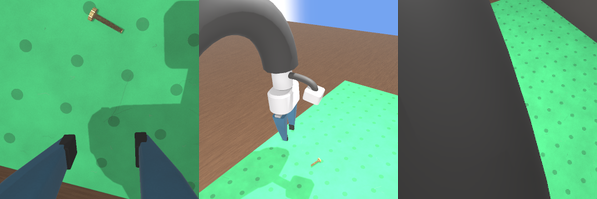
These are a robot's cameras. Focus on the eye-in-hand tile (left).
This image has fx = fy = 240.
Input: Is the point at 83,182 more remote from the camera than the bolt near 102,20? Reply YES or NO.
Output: YES.
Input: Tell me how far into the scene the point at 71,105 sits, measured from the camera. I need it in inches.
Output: Roughly 9.7 inches.
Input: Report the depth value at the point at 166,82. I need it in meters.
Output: Roughly 0.225 meters.
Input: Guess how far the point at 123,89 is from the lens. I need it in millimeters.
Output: Roughly 234 millimeters.
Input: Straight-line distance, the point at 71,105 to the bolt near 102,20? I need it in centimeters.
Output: Roughly 8.9 centimeters.
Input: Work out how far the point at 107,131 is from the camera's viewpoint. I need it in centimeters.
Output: Roughly 25.0 centimeters.
